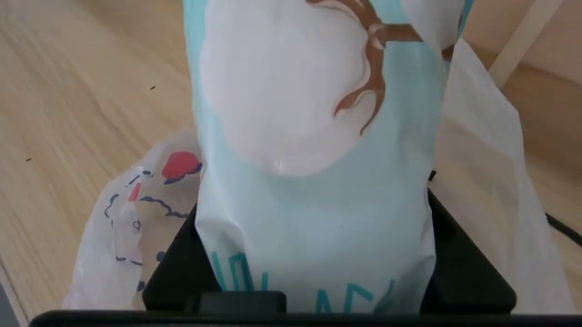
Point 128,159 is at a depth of 29.4 cm.
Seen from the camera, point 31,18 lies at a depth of 44.0 cm.
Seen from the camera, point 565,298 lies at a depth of 20.8 cm.
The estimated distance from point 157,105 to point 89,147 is 8.3 cm.
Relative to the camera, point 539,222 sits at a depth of 24.5 cm.
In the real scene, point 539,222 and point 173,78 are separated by 40.8 cm, point to point.
